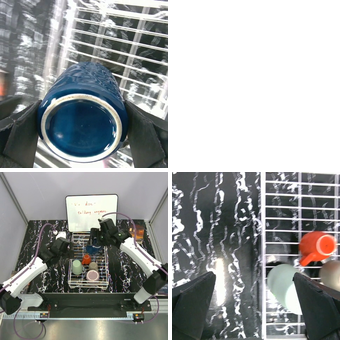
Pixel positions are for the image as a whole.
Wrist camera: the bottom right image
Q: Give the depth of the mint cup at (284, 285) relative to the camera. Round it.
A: That's 8 in.
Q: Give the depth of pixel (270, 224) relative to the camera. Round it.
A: That's 13 in.
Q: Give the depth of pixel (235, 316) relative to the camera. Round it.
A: That's 14 in.
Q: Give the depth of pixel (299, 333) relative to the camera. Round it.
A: That's 14 in.
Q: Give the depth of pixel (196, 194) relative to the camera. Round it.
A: That's 13 in.
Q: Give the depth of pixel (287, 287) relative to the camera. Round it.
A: That's 8 in.
